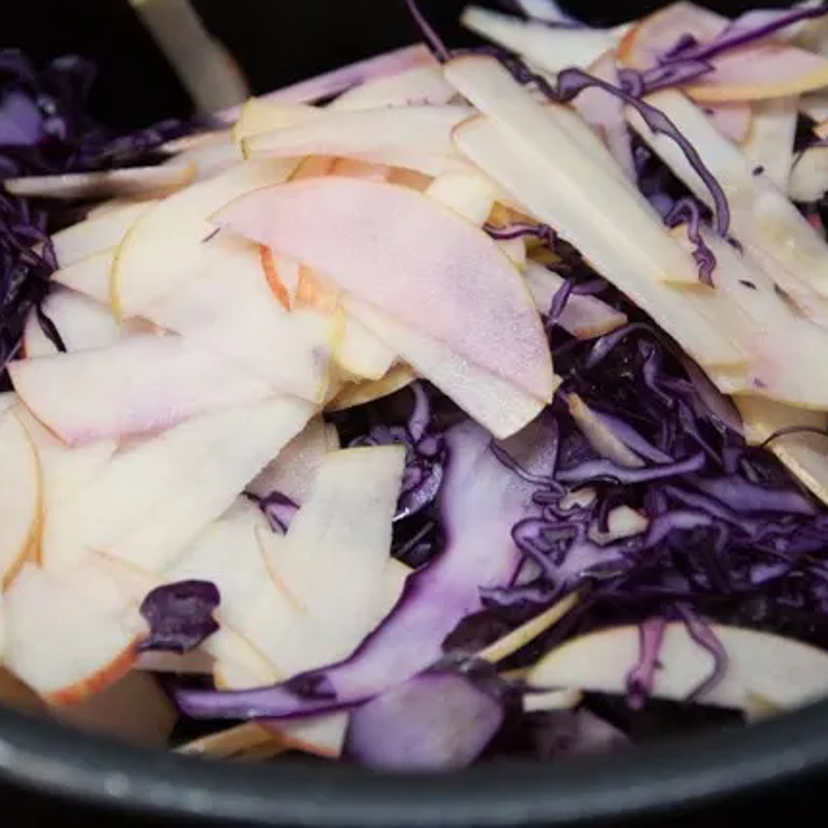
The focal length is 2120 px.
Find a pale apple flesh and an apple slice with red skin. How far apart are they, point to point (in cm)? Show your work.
Pale apple flesh: at (691, 666), depth ≈ 32.2 cm
Apple slice with red skin: at (408, 267), depth ≈ 36.3 cm
Offset across the image ≈ 7.5 cm
Depth offset = 36.3 - 32.2 = 4.1 cm
Straight-line distance = √(offset across the image² + depth offset²) = √(7.5² + 4.1²) = 8.5 cm
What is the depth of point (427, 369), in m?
0.36
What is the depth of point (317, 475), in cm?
35.8
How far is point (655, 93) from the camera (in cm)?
40.6
